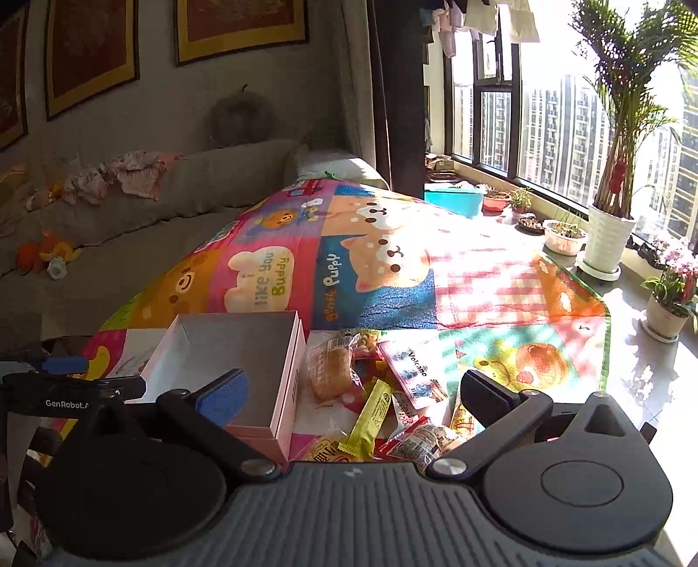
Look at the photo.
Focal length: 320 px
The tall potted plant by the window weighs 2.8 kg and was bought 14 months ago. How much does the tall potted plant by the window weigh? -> 2.8 kg
What is the distance between the camera and pixel (492, 114) (inches)? No need to be exact. Number only. -> 109
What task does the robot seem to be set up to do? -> Packing snacks into a box
How far from the camera would you say the snacks at (331, 372) is (inches)? No need to be exact. Number only. -> 15
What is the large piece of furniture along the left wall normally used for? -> It is a sofa, used for sitting or lounging on.
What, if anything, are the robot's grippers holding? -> Nothing
